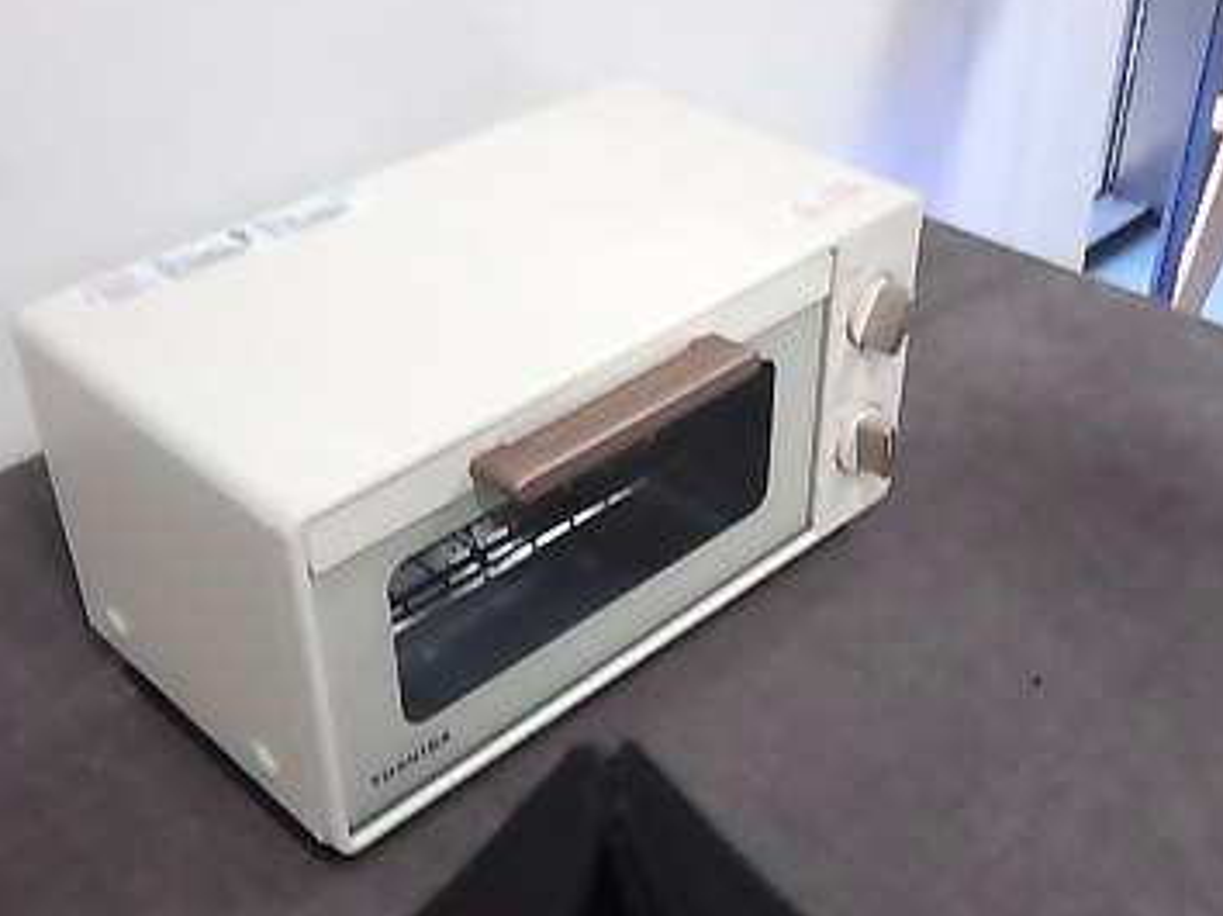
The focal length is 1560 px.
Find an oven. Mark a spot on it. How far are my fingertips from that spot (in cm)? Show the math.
Where the fingertips would meet: at (614, 856), depth ≈ 12.3 cm
Oven: at (475, 426), depth ≈ 58.1 cm
Ahead = object depth - fingertip depth = 58.1 - 12.3 = 45.8 cm
Right of the fingertips ≈ -4.8 cm
Down from the fingertips ≈ -4.9 cm
Straight-line distance = √(ahead² + right² + down²) = √(45.8² + (-4.8)² + (-4.9)²) = 46.3 cm
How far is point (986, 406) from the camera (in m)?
0.929
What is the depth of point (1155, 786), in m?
0.695
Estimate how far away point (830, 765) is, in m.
0.707
